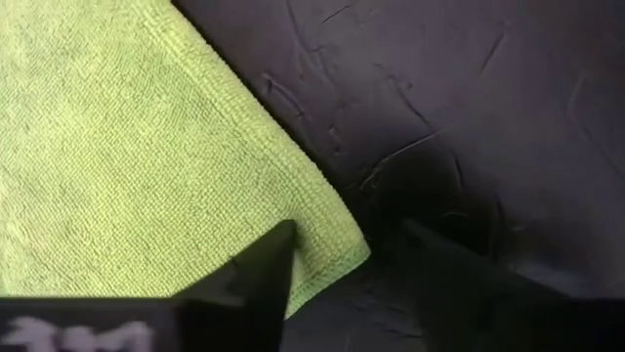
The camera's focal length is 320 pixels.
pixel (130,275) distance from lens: 12.0 cm.
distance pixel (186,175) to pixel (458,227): 9.0 cm.
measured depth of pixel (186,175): 11.1 cm.
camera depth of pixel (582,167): 8.2 cm.
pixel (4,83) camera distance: 12.5 cm.
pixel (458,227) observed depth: 9.2 cm.
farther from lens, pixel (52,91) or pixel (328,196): Pixel (52,91).
